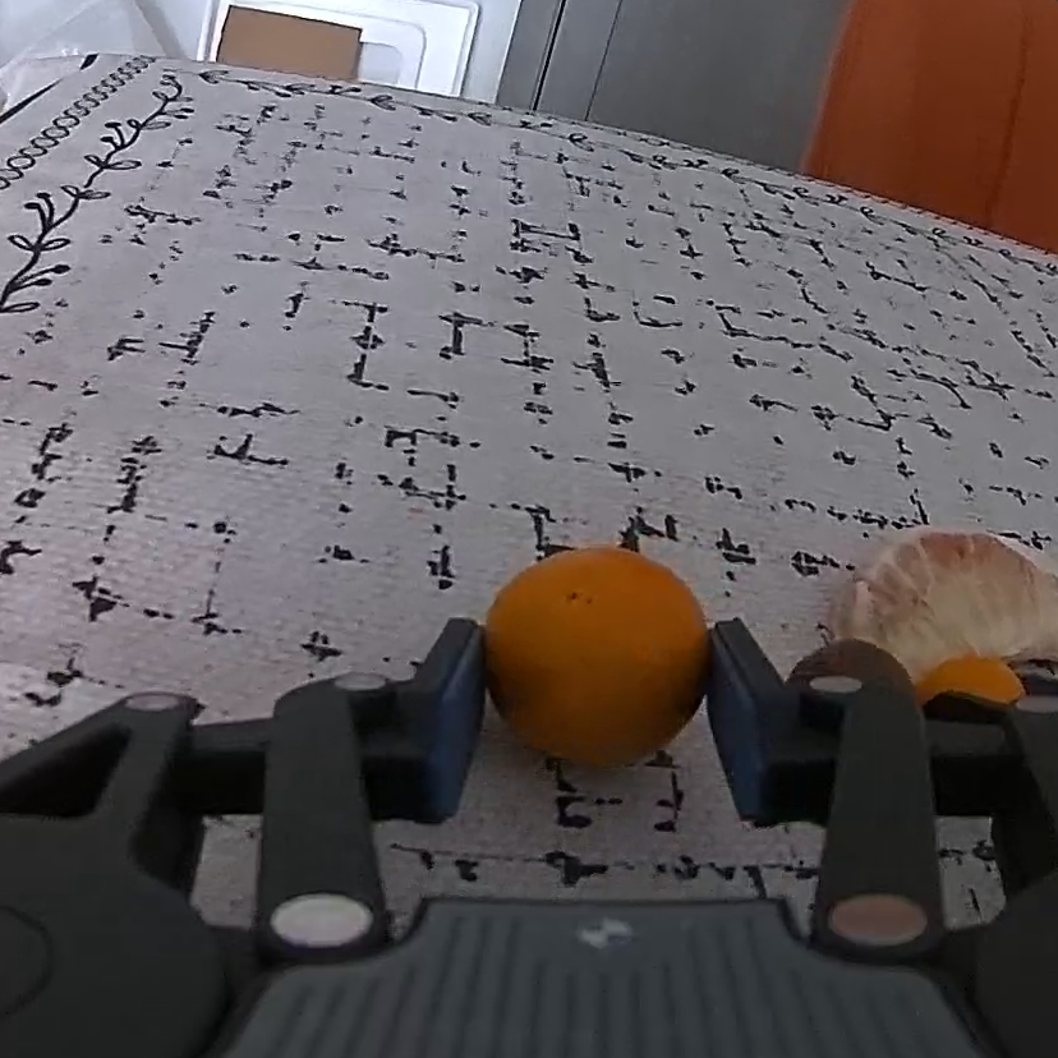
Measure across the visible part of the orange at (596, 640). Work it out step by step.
Physical size ~ 3.4 cm
Edges: (596, 548), (596, 764)
Size in the image = 764 - 548 = 216 px
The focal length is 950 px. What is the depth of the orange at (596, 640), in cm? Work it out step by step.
Depth = focal length * physical size / size in the image = 950 * 3.4 / 216 = 15.0 cm
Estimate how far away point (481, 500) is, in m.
0.205
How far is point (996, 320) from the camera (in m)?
0.390
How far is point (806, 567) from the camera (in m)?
0.223
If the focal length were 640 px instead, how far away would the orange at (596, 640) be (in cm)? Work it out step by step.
Depth = focal length * physical size / size in the image = 640 * 3.4 / 216 = 10.1 cm
